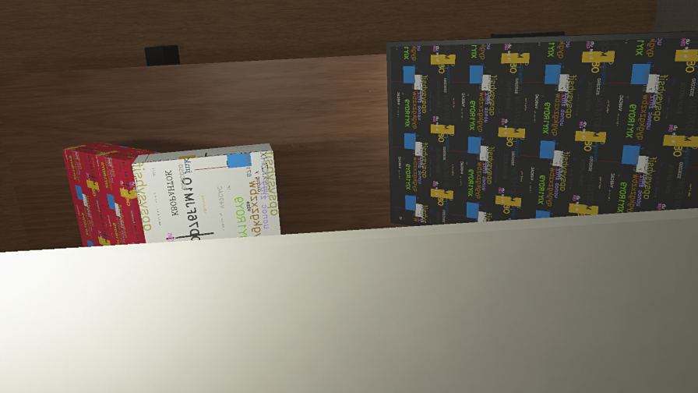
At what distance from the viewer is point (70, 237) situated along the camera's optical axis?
4.839 feet

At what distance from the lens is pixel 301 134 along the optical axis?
142.1cm

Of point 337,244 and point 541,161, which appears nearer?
point 337,244

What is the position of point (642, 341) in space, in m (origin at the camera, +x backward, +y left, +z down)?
(-0.442, -0.249, 0.123)

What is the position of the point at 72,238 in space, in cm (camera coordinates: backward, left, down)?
(-147.7, 78.3, 12.0)

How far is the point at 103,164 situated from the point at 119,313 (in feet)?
1.67

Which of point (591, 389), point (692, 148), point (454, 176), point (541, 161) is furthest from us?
point (454, 176)

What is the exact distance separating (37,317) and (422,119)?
2.391 ft

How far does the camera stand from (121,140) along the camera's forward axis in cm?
140.0

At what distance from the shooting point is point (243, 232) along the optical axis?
0.78m

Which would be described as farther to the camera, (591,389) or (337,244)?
(591,389)

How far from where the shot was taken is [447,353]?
0.43 metres

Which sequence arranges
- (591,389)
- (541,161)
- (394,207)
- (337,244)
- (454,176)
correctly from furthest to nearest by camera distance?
1. (394,207)
2. (454,176)
3. (541,161)
4. (591,389)
5. (337,244)

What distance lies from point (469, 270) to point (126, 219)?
630 mm

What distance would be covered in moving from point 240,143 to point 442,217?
0.65 metres

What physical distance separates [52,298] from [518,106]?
2.454 ft

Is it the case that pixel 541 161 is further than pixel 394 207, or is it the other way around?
pixel 394 207

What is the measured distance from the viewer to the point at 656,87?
0.79 metres

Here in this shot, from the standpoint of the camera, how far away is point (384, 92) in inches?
55.04

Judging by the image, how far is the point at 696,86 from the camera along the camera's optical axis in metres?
0.76

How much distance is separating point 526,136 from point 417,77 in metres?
0.22

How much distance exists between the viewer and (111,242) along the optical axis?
0.90 m

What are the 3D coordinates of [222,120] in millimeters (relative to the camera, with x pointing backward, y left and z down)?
(-1398, 340, -204)
